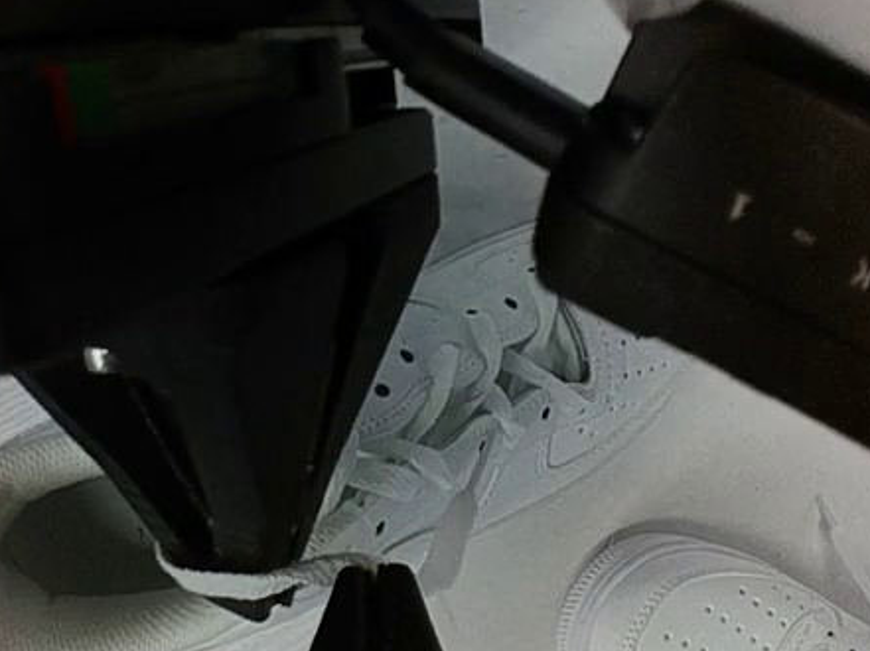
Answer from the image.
the shoe at (507, 393) side relative to gripper (left/right):
right
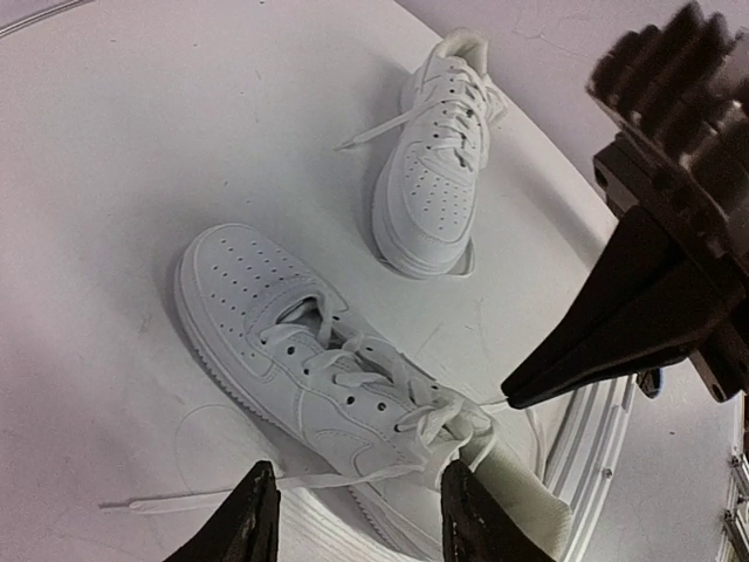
the shoe at (451, 100) side relative to gripper (left/right):
right
